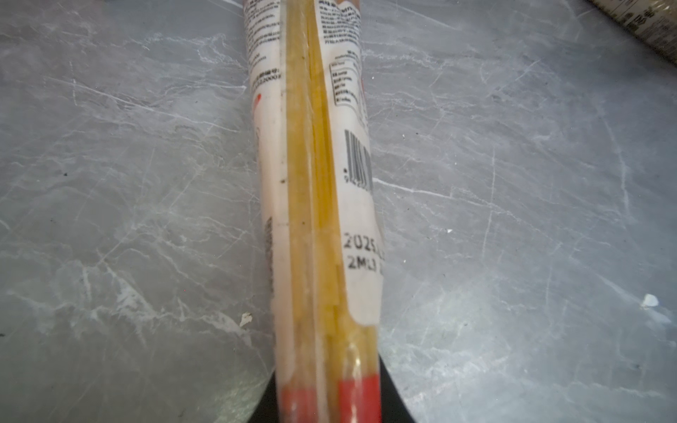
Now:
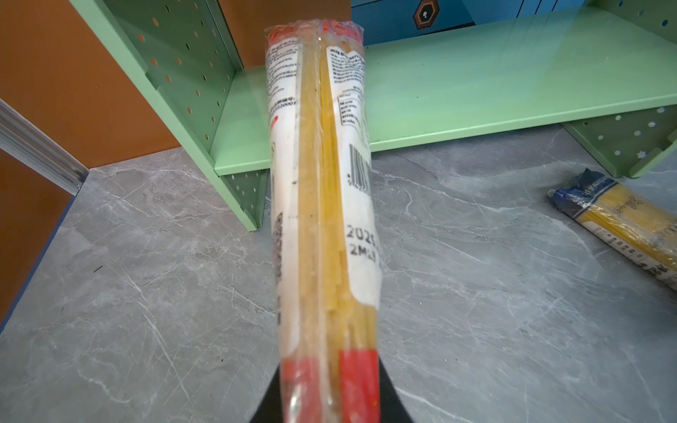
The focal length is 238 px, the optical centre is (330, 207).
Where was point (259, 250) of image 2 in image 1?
[117, 27]
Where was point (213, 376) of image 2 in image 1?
[52, 197]
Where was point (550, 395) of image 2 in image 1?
[519, 155]
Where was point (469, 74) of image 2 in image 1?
out of view
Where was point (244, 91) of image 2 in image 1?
out of view
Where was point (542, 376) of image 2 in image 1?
[512, 138]
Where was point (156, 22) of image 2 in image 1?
out of view
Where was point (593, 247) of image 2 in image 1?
[576, 7]
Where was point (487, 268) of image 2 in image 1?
[458, 34]
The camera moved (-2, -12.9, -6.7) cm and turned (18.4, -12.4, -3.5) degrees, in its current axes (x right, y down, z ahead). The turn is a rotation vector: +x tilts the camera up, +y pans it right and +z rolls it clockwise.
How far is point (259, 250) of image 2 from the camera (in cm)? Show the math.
In image 1: (117, 27)
Lens distortion: small, but non-square pixels can throw off triangulation
Estimated depth ≈ 32.7 cm
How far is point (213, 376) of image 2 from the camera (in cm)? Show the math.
In image 1: (52, 197)
Lens distortion: small, but non-square pixels can throw off triangulation
Estimated depth ≈ 25.1 cm
